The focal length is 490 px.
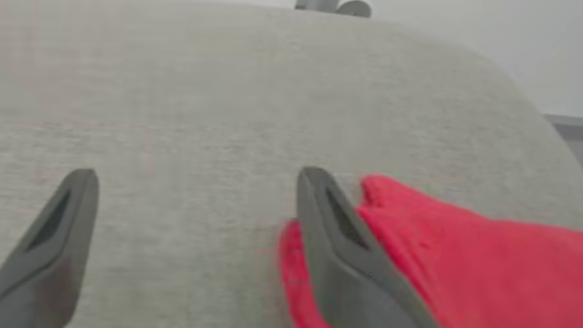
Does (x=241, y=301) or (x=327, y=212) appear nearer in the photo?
(x=327, y=212)

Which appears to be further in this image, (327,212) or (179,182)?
(179,182)

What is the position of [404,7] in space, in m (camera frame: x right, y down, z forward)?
(0.133, -0.186, 0.599)

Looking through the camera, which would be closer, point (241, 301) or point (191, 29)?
point (241, 301)

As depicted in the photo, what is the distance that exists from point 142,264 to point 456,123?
0.690 feet

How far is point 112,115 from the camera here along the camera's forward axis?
0.235 metres

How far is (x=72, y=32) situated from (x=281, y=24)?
14.4 cm

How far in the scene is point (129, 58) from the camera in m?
0.268

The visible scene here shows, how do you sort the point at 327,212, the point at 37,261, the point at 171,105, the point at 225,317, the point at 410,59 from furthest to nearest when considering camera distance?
the point at 410,59 > the point at 171,105 > the point at 225,317 > the point at 327,212 > the point at 37,261

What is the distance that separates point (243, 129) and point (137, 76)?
0.068 m

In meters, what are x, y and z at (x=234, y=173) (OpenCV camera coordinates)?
(-0.027, 0.005, 0.233)

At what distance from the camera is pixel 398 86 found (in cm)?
32.8

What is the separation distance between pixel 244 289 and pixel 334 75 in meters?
0.163

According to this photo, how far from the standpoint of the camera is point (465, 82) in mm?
358

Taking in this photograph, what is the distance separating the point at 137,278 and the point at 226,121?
0.099 meters

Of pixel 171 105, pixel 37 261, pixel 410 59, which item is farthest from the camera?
pixel 410 59

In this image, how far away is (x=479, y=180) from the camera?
0.284m

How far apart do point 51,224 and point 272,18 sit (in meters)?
0.286

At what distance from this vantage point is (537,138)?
33.2cm

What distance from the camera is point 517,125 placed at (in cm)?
33.6

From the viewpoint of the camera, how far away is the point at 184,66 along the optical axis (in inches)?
10.95

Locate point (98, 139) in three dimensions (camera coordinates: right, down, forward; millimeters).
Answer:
(-91, -10, 222)

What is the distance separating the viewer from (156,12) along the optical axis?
0.310 meters
